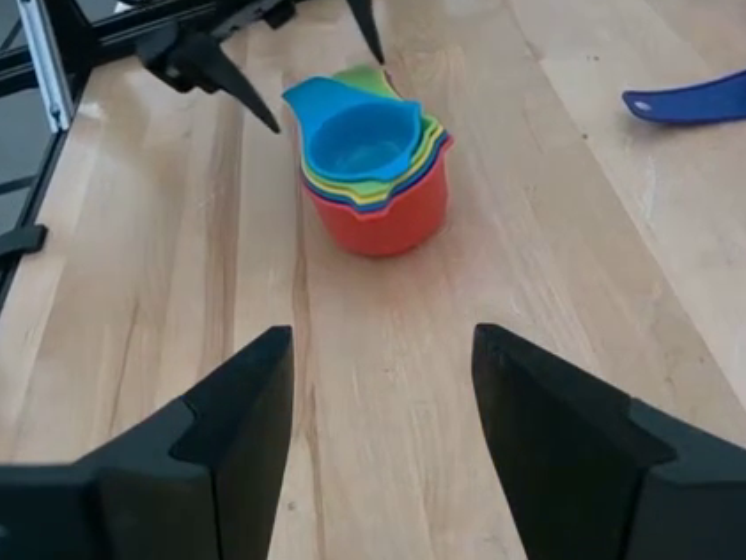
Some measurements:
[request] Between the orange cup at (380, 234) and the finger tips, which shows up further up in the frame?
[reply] The orange cup at (380, 234)
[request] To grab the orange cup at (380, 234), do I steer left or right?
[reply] Right
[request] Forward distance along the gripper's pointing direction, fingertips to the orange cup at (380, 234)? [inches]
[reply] 8.0 inches
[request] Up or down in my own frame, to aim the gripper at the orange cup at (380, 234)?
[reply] Down
